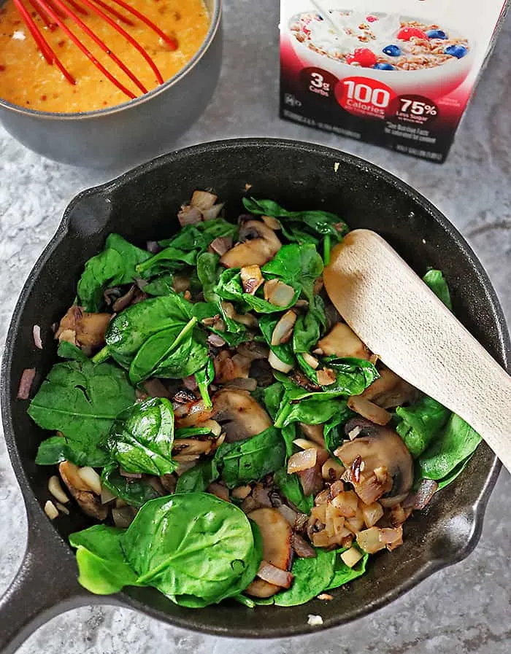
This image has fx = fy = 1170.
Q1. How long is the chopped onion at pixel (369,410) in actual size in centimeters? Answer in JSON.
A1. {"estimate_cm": 2.1}

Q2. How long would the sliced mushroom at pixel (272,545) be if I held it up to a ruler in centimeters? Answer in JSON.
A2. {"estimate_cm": 3.8}

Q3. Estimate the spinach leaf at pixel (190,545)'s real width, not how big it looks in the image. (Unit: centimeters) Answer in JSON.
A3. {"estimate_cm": 5.4}

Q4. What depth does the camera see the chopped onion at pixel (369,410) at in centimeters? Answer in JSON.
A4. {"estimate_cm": 52.4}

